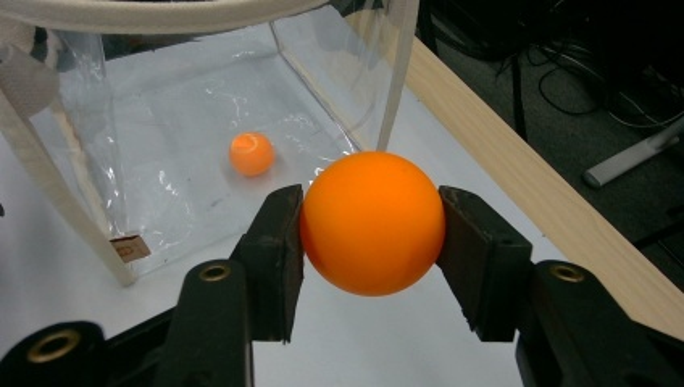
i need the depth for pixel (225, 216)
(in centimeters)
31.0 cm
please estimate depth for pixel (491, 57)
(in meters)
1.481 m
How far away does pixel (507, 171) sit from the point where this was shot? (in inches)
15.7 in
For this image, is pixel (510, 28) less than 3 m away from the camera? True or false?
True
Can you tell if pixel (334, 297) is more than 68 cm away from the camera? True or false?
False
